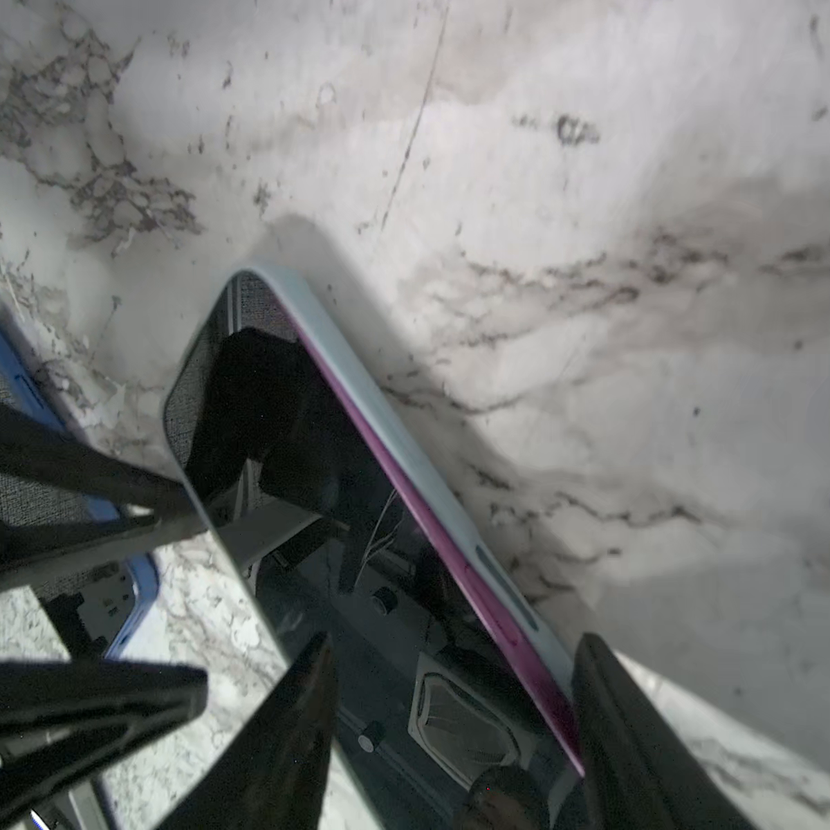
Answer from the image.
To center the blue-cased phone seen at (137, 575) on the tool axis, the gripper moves 113 mm left and 41 mm down.
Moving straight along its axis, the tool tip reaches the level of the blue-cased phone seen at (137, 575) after 63 mm.
